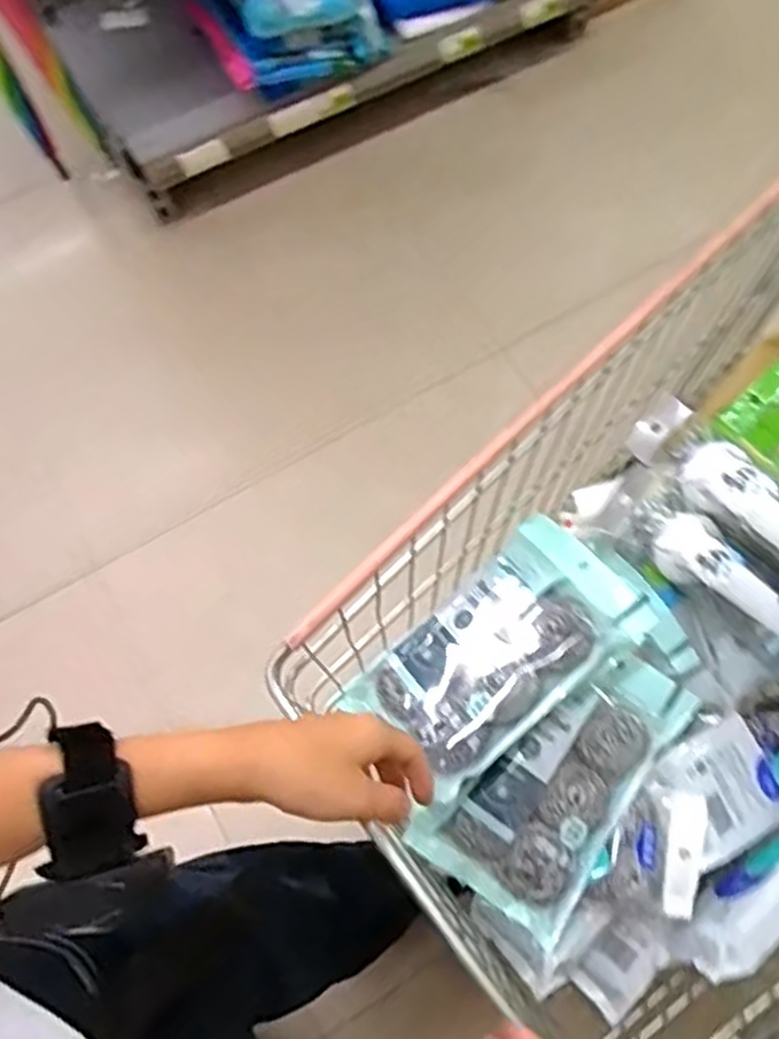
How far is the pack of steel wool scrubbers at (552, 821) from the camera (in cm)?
69.2
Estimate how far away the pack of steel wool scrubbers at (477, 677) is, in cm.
69.0
